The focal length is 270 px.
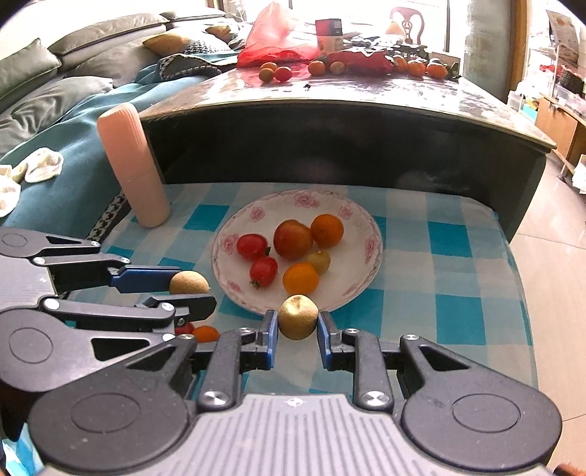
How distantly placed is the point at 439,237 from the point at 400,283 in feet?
0.30

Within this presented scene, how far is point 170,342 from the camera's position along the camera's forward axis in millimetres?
83

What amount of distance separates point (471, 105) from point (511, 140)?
86 millimetres

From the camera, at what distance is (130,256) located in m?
0.34

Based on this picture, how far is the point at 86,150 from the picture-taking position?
0.993 ft

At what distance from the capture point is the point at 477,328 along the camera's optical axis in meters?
0.22

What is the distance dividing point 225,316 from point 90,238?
257 mm

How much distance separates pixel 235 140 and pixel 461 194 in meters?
0.33

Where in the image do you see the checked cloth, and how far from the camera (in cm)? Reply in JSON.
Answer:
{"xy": [454, 278], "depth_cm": 26.1}

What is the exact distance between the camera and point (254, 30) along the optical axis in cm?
57.0

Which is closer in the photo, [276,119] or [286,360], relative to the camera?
[286,360]

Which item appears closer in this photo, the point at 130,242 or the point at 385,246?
the point at 385,246

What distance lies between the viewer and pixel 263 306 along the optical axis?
0.810ft

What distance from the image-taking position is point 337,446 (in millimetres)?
42

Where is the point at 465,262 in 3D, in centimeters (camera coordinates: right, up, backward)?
(19.8, -1.0, -27.2)

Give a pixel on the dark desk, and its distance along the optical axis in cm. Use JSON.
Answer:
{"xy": [366, 95], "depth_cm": 28.3}

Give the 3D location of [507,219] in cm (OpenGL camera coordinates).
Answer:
(33.4, 5.4, -33.0)

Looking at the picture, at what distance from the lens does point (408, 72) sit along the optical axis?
1.443 ft

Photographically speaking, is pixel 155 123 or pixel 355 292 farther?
pixel 155 123
